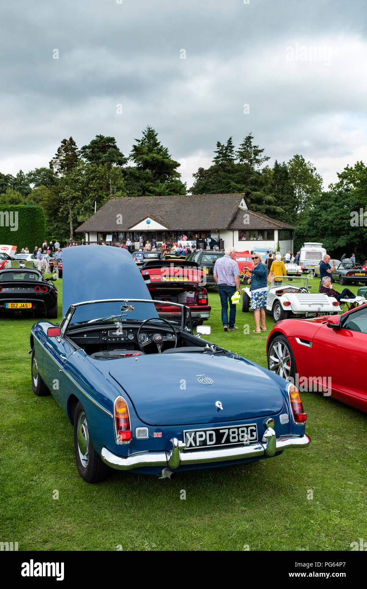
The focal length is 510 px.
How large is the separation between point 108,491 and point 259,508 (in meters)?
1.13

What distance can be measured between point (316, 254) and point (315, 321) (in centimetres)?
3581

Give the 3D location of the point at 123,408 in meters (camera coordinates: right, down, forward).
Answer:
(-0.41, 0.77, 3.45)

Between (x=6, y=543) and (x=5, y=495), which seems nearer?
(x=6, y=543)

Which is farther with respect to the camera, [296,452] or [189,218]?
[189,218]

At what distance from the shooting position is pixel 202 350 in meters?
4.82

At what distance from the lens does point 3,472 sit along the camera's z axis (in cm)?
416

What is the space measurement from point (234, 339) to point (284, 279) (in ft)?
14.1

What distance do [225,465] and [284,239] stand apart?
56.8 m

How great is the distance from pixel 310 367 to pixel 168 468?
10.5ft

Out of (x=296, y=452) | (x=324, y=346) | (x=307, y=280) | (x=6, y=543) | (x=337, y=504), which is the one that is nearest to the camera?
(x=6, y=543)

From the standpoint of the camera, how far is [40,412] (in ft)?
18.5

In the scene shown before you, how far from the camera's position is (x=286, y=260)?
4503cm

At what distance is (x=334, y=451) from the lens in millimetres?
4789

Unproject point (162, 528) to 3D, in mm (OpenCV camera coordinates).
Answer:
(-140, 1530, 3330)

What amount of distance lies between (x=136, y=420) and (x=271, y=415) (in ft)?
3.31

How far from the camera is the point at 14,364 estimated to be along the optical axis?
8016 millimetres

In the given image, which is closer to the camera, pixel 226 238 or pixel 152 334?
pixel 152 334

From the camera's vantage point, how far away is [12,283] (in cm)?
1258

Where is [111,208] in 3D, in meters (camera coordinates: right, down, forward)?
(-8.98, -10.72, 63.38)

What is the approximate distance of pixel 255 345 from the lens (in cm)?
983

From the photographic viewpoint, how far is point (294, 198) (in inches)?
3041

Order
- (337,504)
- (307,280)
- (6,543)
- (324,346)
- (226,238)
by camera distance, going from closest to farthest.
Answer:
(6,543), (337,504), (324,346), (307,280), (226,238)
